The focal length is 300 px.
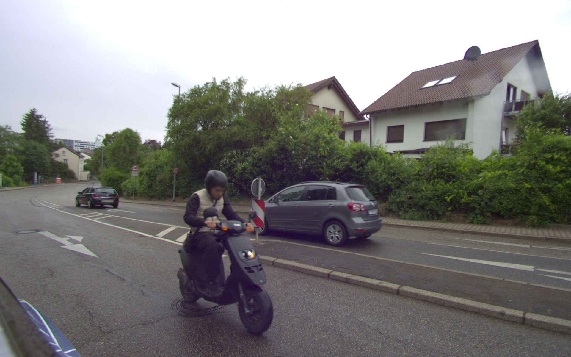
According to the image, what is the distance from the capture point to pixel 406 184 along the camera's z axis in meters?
13.9

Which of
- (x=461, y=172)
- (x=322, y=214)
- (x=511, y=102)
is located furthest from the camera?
(x=511, y=102)

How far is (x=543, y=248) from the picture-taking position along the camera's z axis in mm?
10377

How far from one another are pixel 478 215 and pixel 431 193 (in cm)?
184

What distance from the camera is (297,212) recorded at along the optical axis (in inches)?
319

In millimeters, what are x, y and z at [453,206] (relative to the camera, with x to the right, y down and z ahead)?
(7112, 1154, 12258)

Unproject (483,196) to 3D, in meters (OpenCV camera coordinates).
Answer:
(7.84, 0.70, 11.47)

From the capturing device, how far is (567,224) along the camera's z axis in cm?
1007

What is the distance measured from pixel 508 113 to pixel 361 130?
11621 millimetres

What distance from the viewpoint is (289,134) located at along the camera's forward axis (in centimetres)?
1769

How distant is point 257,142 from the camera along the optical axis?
68.6 ft

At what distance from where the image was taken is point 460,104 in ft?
65.3

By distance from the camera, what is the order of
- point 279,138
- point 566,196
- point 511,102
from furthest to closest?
point 511,102
point 279,138
point 566,196

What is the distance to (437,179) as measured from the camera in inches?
510

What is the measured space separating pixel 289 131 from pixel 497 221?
1074 cm

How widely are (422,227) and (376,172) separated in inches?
164

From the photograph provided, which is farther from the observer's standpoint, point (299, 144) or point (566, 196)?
point (299, 144)

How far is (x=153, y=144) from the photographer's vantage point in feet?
192

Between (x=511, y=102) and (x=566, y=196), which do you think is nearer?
(x=566, y=196)

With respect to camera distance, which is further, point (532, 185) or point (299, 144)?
point (299, 144)

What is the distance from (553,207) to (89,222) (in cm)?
1722

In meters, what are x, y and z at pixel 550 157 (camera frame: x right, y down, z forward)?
(9.53, -0.68, 10.49)

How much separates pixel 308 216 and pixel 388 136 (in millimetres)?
19661
